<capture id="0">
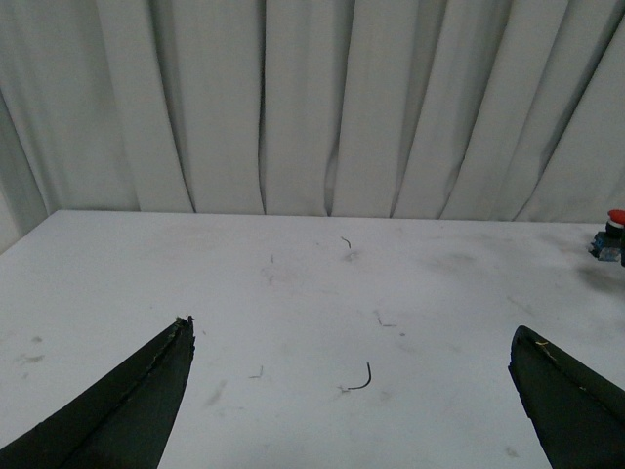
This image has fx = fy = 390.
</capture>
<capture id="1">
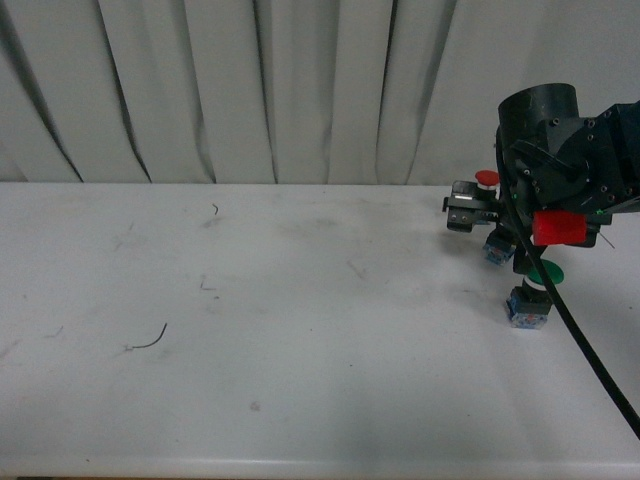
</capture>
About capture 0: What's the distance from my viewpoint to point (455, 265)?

Around 58.4 cm.

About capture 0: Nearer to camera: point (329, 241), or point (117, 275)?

Point (117, 275) is the nearer one.

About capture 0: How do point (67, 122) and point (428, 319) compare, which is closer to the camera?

The nearer one is point (428, 319).

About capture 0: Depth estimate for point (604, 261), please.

Roughly 61.2 cm.

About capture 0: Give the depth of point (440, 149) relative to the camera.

The camera is 61.2 cm from point (440, 149).

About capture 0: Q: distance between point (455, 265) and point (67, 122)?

Around 62.3 cm.

